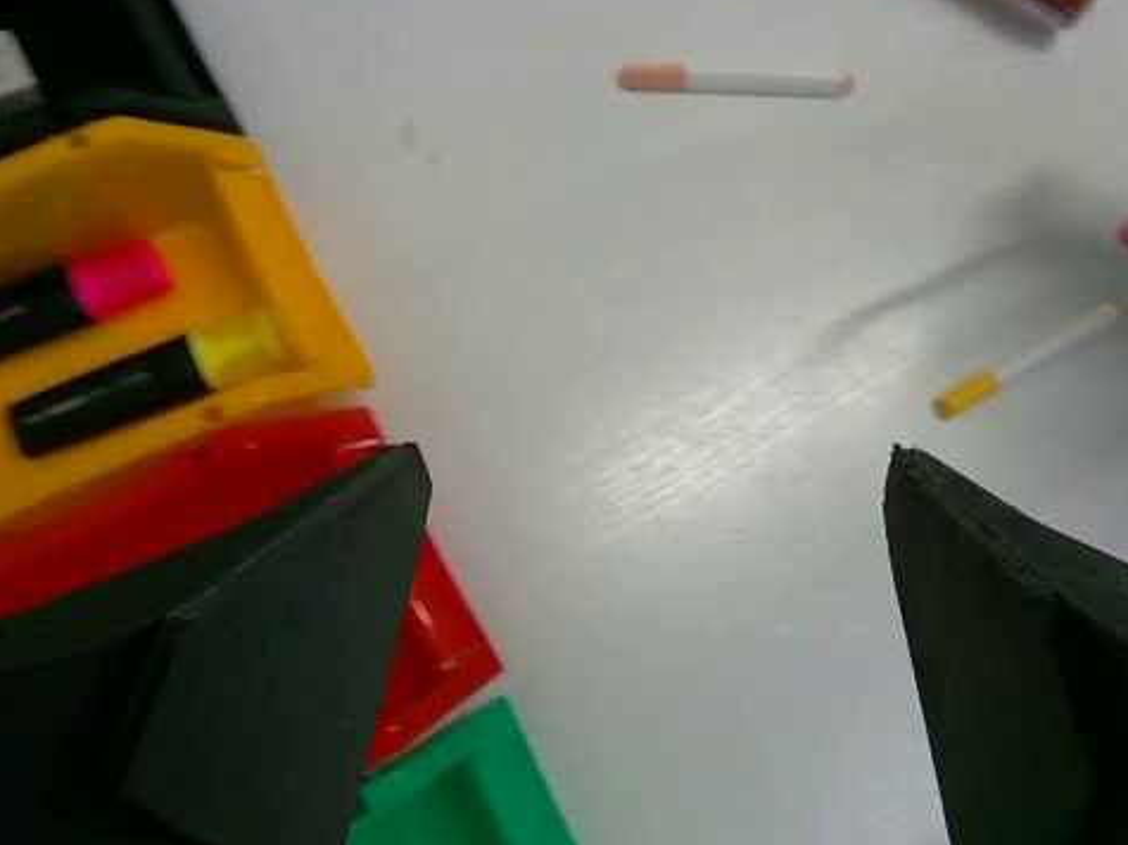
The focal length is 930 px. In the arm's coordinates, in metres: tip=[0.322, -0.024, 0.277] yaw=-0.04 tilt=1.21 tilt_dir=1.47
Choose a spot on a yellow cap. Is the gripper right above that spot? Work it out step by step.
Yellow cap: pixel (233, 352)
Going straight down, the gripper lands at: (568, 599)
Error right in the picture ≈ -0.142 m
Error up in the picture ≈ 0.095 m
Picture right, in the arm's axes = (cos(yaw), sin(yaw)) = (cos(-0.04), sin(-0.04)) = (0.999, -0.040)
Picture up, in the arm's axes = (-sin(yaw), cos(yaw)) = (0.040, 0.999)
Move = error right × picture right + error up × picture up = -0.142 × (0.999, -0.040) + 0.095 × (0.040, 0.999) = (-0.138, 0.101) m
New position = tip + move = (0.322, -0.024) + (-0.138, 0.101) = (0.184, 0.077) m
Distance to move = √((-0.138)² + 0.101²) = 0.171 m
Lined up (within 0.02 m)? 0.171 ≥ 0.02, so no
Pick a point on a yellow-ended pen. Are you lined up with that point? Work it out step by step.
Yellow-ended pen: pixel (989, 383)
Going straight down, the gripper lands at: (568, 599)
Error right in the picture ≈ 0.206 m
Error up in the picture ≈ 0.105 m
Picture right, in the arm's axes = (cos(yaw), sin(yaw)) = (cos(-0.04), sin(-0.04)) = (0.999, -0.040)
Picture up, in the arm's axes = (-sin(yaw), cos(yaw)) = (0.040, 0.999)
Move = error right × picture right + error up × picture up = 0.206 × (0.999, -0.040) + 0.105 × (0.040, 0.999) = (0.210, 0.097) m
New position = tip + move = (0.322, -0.024) + (0.210, 0.097) = (0.532, 0.073) m
Distance to move = √(0.210² + 0.097²) = 0.231 m
Lined up (within 0.02 m)? 0.231 ≥ 0.02, so no
